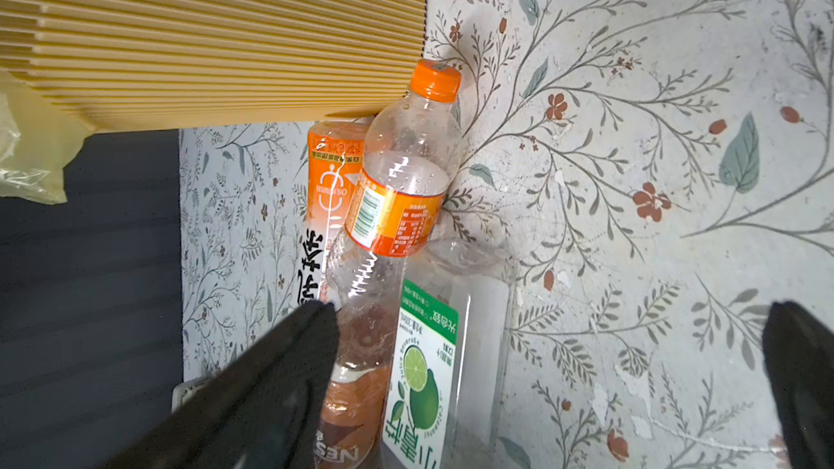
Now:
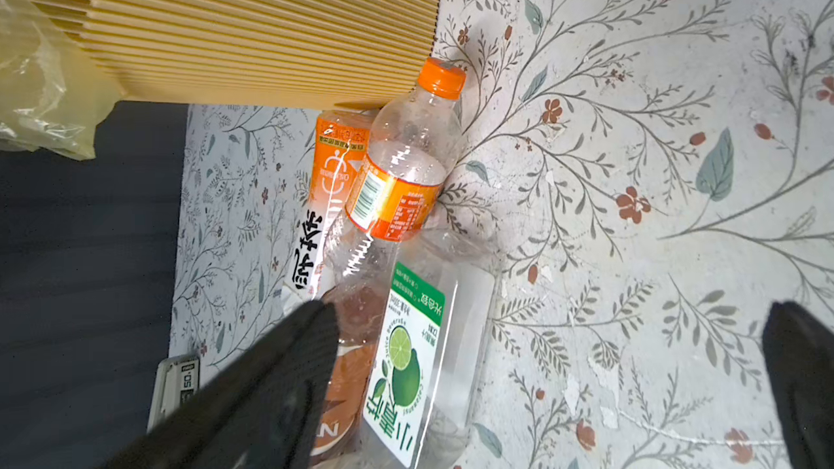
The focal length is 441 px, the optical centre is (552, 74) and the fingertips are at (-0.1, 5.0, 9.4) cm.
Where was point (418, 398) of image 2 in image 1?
[439, 420]
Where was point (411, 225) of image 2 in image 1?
[416, 239]
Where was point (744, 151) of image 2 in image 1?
[770, 137]
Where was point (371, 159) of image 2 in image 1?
[367, 173]
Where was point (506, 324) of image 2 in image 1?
[525, 334]
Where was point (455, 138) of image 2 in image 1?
[455, 141]
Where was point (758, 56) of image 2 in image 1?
[779, 32]
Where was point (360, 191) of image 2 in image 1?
[359, 208]
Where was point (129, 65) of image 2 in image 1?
[91, 100]
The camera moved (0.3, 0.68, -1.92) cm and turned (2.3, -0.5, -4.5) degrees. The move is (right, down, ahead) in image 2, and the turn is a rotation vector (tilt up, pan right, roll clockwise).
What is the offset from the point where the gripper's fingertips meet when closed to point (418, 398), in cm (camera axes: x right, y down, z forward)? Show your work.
Same point in image 1: (439, 420)
Lens distortion: small
Corrected for the turn = (439, 420) rotated by (-2.3, 0.5, 4.5) degrees = (411, 438)
Parallax in y = 438 - 398 = 40 px
Pixels from centre = 438 - 74 = 364 px
Depth = (focal length * move down - pixels from centre * move ahead) / parallax = (441 * 0.68 - 364 * (-1.92)) / 40 = (299.88 - (-698.88)) / 40 = 998.76 / 40 = 25.0 cm
Right of the camera ≈ -7.5 cm
Down from the camera ≈ 17.2 cm
From the fingertips = (right, down, depth) - fingertips = (-7.5, 17.2, 25.0) - (-0.1, 5.0, 9.4) = (-7.4, 12.2, 15.6) cm
If I closed now, would that point be between the fingertips? no
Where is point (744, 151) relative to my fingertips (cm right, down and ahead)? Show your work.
Same point in image 1: (770, 137)
Lens distortion: small
Corrected for the turn = (770, 137) rotated by (-2.3, 0.5, 4.5) degrees = (770, 173)
Parallax in x = 770 - 744 = 26 px
Pixels from centre = 770 - 552 = 218 px
Depth = (focal length * move right - pixels from centre * move ahead) / parallax = (441 * 0.3 - 218 * (-1.92)) / 26 = (132.3 - (-418.56)) / 26 = 550.86 / 26 = 21.2 cm
Right of the camera ≈ 9.2 cm
Down from the camera ≈ 3.5 cm
From the fingertips = (right, down, depth) - fingertips = (9.2, 3.5, 21.2) - (-0.1, 5.0, 9.4) = (9.3, -1.5, 11.8) cm
If I closed now, would that point be between the fingertips? no
